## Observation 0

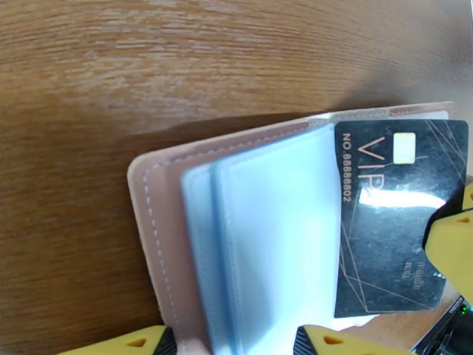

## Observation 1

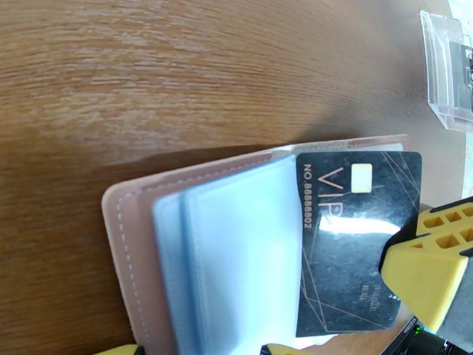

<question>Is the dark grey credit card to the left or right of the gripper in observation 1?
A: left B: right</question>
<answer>B</answer>
